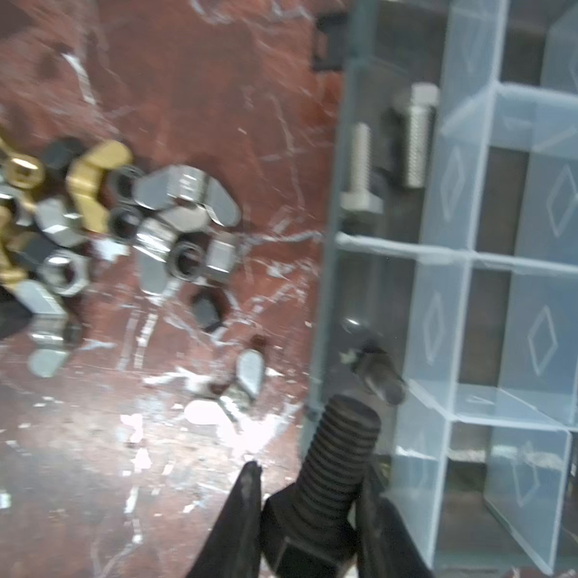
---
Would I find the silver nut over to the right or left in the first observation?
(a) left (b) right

(a) left

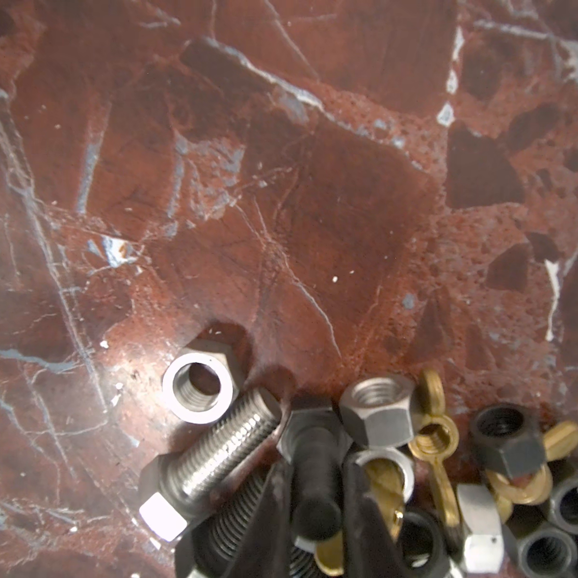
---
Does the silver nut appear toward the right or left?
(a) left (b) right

(b) right

